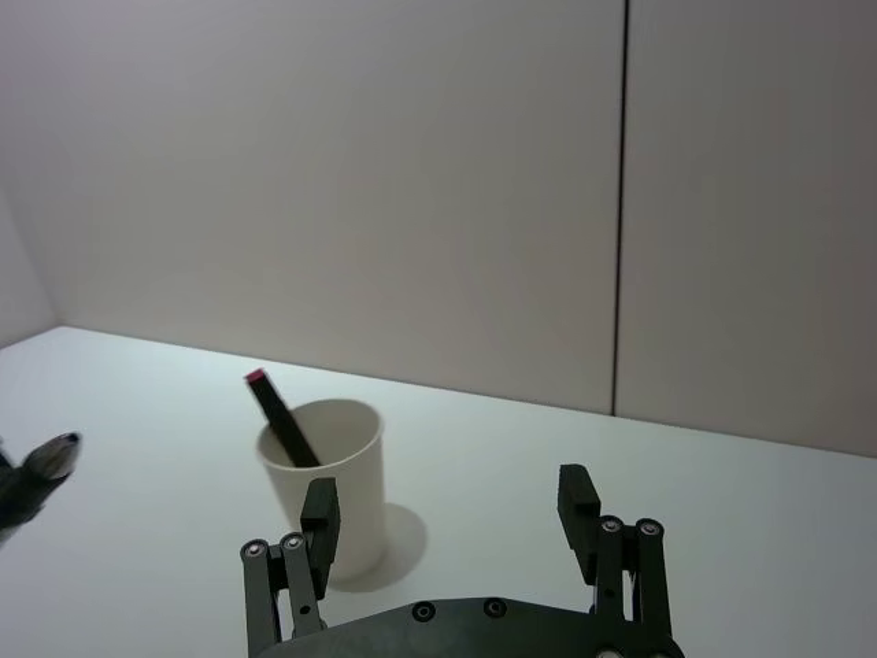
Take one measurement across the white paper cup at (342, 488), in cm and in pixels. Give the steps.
Physical size ≈ 12.7 cm
Opposite edges: (305, 405), (376, 562)
Size in pixels = √((376 − 305)² + (562 − 405)²) = 172 px
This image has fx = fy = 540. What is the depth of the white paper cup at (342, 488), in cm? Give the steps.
Depth = focal length × physical size / size in pixels = 540 × 12.7 / 172 = 39.9 cm
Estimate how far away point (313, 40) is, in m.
0.521
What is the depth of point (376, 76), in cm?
50.8
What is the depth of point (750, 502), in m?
0.420
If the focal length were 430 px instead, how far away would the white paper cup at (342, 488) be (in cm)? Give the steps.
Depth = focal length × physical size / size in pixels = 430 × 12.7 / 172 = 31.8 cm
